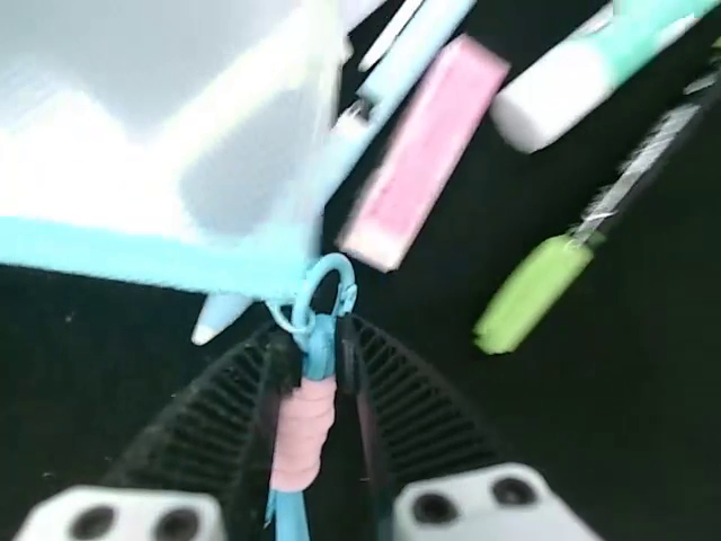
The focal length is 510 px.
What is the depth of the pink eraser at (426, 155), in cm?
14.2
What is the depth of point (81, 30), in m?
0.133
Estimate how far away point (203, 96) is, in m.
0.141
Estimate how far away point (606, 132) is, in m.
0.167
